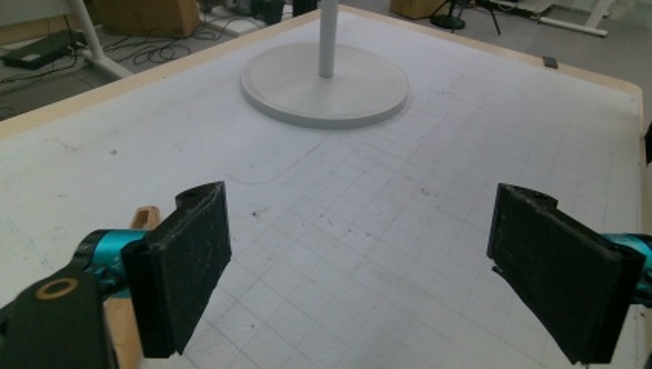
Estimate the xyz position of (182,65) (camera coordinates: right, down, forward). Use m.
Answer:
(-0.191, -0.158, 0.440)

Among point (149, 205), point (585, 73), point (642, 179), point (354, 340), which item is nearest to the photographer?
point (354, 340)

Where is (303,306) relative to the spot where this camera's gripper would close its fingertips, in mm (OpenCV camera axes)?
(-24, 70, 96)

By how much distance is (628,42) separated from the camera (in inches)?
99.66

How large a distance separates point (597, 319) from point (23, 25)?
2.471 metres

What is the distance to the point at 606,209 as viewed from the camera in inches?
11.43

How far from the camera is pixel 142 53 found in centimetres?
184.6

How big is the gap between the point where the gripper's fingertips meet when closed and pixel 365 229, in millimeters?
148

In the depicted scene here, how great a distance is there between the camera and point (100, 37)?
1.958 meters

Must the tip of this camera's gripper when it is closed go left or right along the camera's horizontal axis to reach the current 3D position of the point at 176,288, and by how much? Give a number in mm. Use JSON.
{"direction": "left", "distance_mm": 40}

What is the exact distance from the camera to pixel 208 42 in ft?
6.568

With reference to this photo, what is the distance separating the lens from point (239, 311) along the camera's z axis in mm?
205

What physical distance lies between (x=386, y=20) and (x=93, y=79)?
1634 millimetres

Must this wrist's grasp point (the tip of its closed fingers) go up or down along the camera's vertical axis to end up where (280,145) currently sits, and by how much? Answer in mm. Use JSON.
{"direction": "up", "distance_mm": 46}

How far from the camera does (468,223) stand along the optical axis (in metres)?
0.269

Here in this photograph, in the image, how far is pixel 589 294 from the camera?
62 mm

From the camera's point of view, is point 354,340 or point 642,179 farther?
point 642,179

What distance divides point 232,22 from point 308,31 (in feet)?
6.254

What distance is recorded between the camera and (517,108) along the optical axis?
413mm

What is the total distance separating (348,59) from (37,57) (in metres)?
1.940

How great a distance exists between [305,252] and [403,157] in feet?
0.478

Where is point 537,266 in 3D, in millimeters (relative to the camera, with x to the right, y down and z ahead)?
(49, 19, 77)

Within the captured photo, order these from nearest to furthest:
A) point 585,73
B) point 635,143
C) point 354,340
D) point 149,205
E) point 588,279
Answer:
point 588,279
point 354,340
point 149,205
point 635,143
point 585,73

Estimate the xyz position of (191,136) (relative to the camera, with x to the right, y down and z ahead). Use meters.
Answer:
(-0.133, -0.048, 0.330)

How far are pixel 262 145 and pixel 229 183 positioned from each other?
0.194 ft

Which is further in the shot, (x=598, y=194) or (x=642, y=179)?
(x=642, y=179)
